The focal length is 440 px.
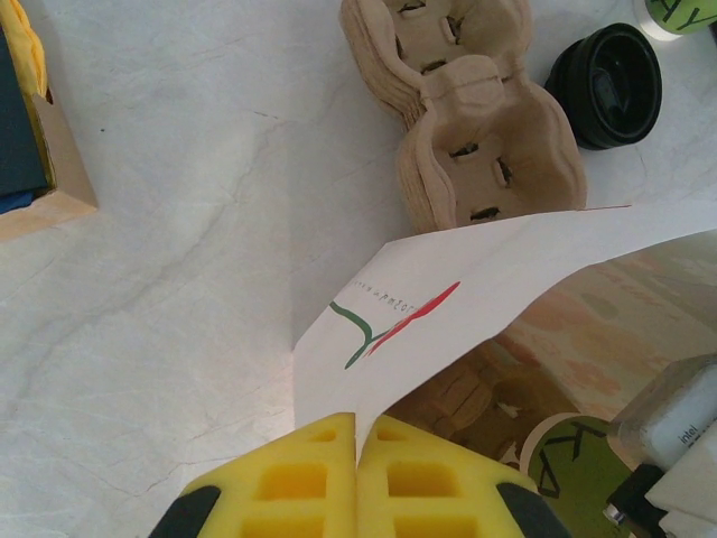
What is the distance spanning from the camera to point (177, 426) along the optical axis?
308 millimetres

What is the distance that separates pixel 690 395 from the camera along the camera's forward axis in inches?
4.71

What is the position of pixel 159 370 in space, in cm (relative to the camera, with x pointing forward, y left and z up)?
(30.7, 13.5, -7.0)

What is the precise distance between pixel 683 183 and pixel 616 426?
35.9 centimetres

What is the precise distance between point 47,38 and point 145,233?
0.15 m

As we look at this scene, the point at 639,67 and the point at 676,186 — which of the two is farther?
the point at 676,186

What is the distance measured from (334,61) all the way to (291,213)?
125mm

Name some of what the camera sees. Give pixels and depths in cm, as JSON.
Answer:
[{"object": "loose black lid", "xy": [611, 84], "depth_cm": 35.2}, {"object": "green cup", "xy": [571, 471], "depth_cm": 21.3}]

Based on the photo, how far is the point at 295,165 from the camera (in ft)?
1.09

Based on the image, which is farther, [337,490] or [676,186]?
[676,186]

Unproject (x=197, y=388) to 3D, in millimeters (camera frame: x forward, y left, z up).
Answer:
(311, 110, -84)

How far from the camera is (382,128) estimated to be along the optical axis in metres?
0.34

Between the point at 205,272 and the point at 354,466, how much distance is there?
0.27m

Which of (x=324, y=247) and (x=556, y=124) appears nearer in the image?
(x=556, y=124)

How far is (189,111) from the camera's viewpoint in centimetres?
32.0

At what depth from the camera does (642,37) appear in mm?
337

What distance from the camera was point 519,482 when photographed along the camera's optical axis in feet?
0.21

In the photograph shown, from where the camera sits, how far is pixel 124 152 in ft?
1.02
